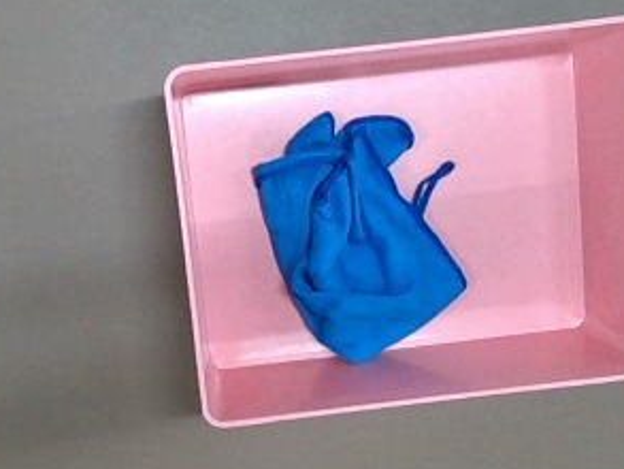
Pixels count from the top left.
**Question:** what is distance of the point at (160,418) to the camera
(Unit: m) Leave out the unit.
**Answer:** 0.646

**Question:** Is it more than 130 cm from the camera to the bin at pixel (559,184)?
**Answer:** No

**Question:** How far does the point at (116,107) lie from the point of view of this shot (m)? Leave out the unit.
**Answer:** 0.608

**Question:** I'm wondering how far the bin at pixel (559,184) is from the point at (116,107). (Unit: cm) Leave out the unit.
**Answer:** 34.5

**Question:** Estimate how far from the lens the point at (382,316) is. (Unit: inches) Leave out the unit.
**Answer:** 25.3

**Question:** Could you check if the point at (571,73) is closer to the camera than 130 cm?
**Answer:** Yes

